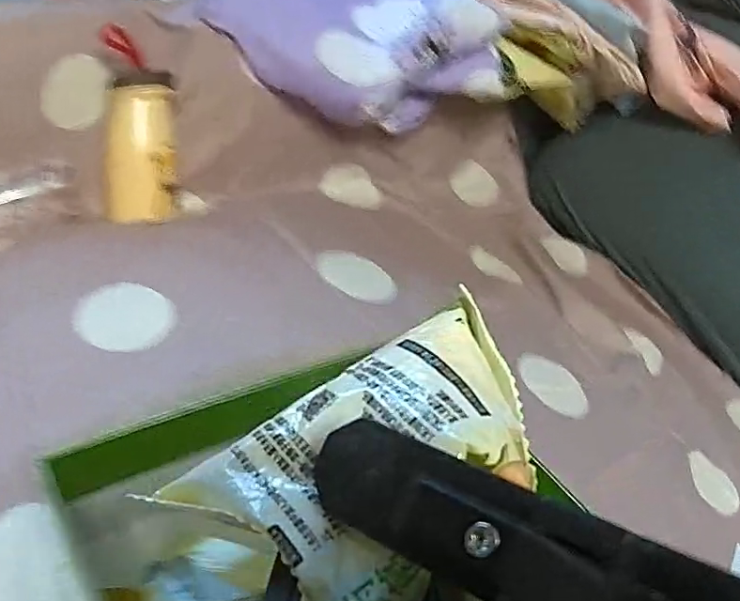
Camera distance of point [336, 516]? ~89 mm
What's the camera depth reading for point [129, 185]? ~463 mm
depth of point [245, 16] ~503 mm
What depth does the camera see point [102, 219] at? ~461 mm
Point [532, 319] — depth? ~534 mm
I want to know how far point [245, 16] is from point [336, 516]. ~532 mm
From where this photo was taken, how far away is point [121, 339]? ~345 mm
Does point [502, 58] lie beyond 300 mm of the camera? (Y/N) Y
